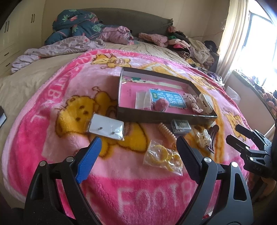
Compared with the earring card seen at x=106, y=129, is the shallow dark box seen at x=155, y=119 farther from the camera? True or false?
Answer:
true
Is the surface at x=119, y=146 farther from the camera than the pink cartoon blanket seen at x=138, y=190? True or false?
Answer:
true
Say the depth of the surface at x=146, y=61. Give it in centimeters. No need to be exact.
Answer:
60 centimeters
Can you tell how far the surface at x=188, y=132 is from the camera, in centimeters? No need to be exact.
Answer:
23 centimeters
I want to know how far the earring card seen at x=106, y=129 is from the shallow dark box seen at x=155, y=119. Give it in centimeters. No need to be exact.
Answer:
11 centimeters
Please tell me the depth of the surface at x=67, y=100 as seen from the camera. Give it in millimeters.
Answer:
250 millimeters
